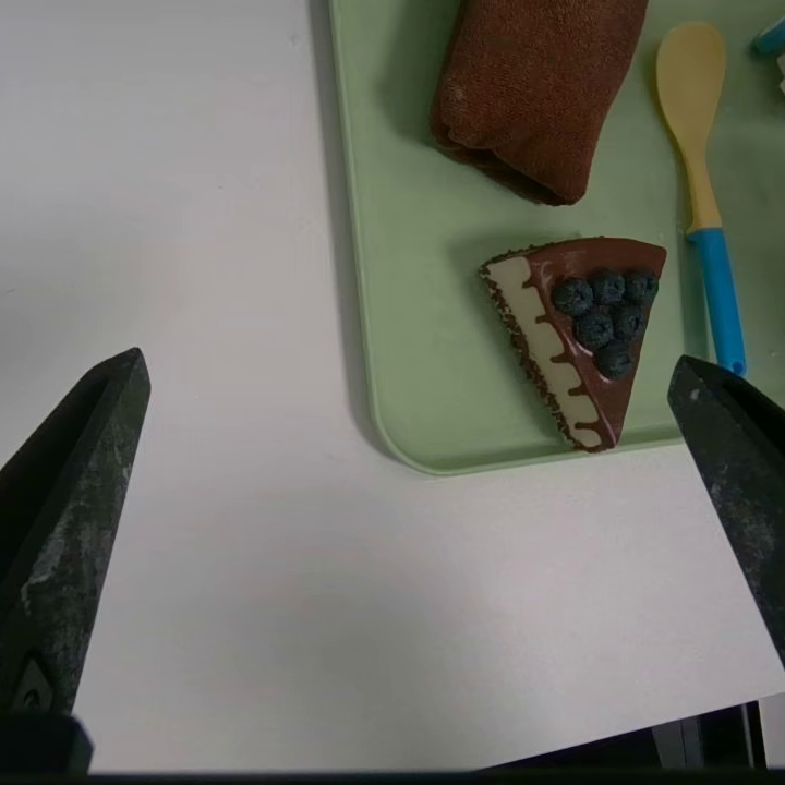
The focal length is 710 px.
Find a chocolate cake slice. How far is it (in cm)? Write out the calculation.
Location: (570, 287)
Edge pixels: (501, 318), (639, 353)
Size in pixels = sqrt((639 - 501)^2 + (353 - 318)^2) = 142 px
Actual size: about 6.1 cm
Distance = focal length * actual size / size in pixels = 710 * 6.1 / 142 = 30.5 cm
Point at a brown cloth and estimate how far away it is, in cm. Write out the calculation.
Location: (536, 63)
Edge pixels: (447, 52), (608, 106)
Size in pixels = sqrt((608 - 447)^2 + (106 - 52)^2) = 170 px
Actual size: about 7.4 cm
Distance = focal length * actual size / size in pixels = 710 * 7.4 / 170 = 30.9 cm
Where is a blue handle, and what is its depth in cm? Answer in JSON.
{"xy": [707, 238], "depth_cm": 34.5}
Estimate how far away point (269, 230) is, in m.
0.31
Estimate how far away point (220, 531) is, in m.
0.30
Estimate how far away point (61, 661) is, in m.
0.09
